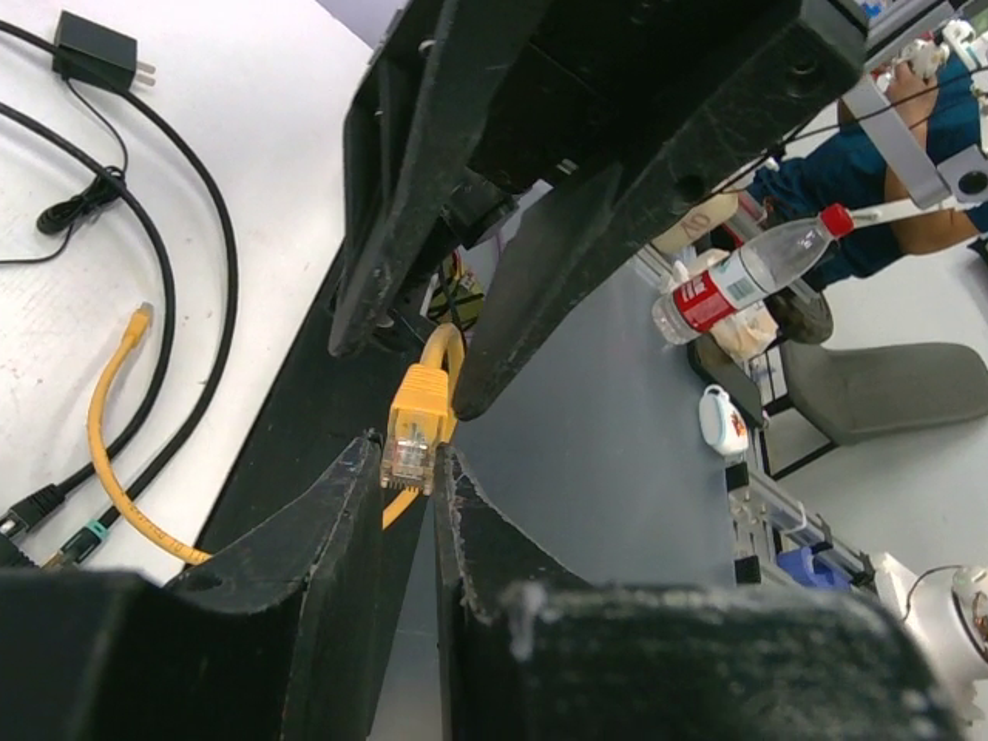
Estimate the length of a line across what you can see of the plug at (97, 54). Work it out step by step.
Actual size ~ 7.4 cm
Edges: (55, 41), (153, 73)
Size in the image = sqrt((153 - 55)**2 + (73 - 41)**2) = 103 px
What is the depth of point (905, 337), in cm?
235.6
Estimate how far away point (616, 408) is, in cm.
68.3
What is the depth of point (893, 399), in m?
2.212
